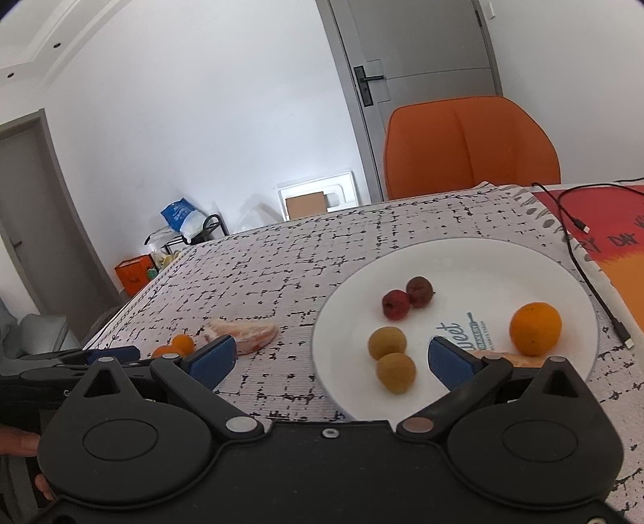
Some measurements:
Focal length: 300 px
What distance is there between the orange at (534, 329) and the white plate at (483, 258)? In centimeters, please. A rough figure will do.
10 centimetres
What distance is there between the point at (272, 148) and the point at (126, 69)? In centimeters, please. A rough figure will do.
134 centimetres
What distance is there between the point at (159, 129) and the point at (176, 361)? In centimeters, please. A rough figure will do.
216 centimetres
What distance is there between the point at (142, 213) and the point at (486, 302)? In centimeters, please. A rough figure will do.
245 centimetres
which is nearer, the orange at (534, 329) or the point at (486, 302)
the orange at (534, 329)
